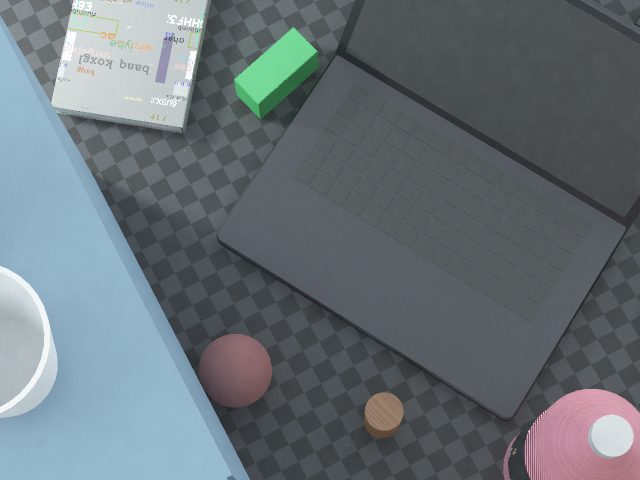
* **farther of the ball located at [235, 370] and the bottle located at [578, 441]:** ball
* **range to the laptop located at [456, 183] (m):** 1.4
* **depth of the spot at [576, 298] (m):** 1.4
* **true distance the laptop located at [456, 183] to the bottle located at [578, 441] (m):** 0.4
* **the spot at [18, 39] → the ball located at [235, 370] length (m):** 0.4
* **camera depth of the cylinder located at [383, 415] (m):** 1.3
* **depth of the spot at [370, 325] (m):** 1.4
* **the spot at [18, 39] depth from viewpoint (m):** 1.5
